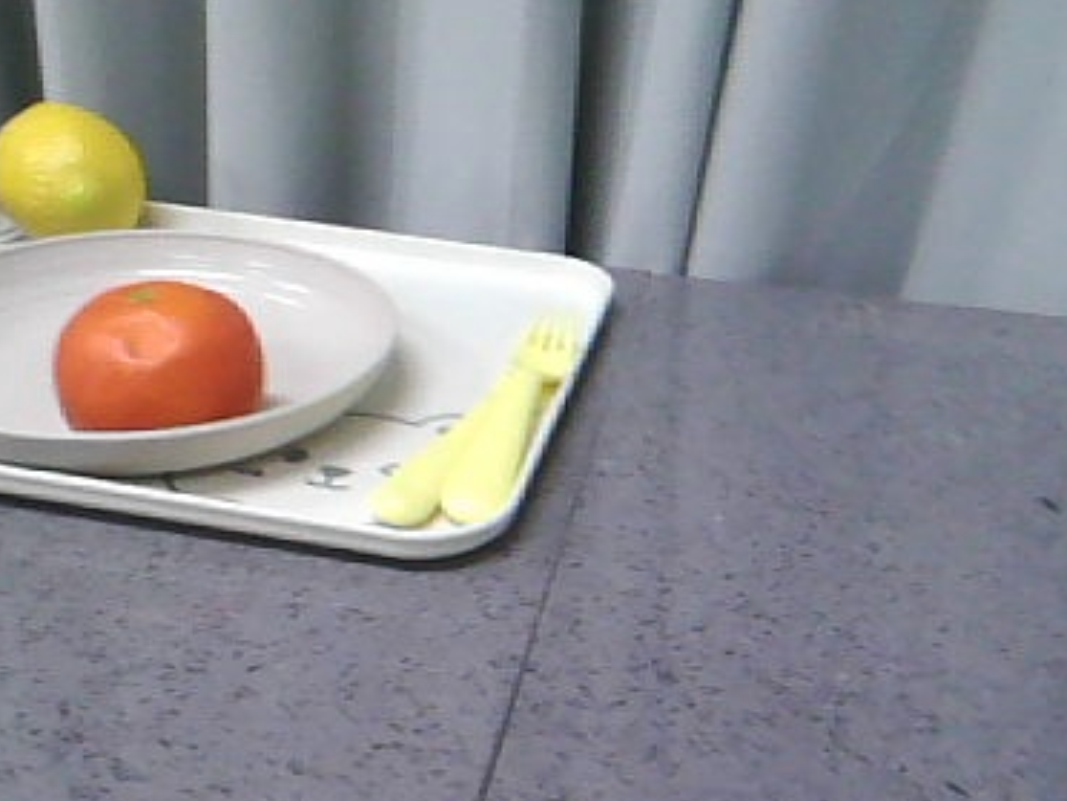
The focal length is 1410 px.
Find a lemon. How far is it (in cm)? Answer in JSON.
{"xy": [64, 165], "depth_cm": 63.1}
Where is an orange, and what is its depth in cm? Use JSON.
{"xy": [159, 354], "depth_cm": 46.6}
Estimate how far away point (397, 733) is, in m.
0.38
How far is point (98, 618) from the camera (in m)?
0.42
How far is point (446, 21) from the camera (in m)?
0.67
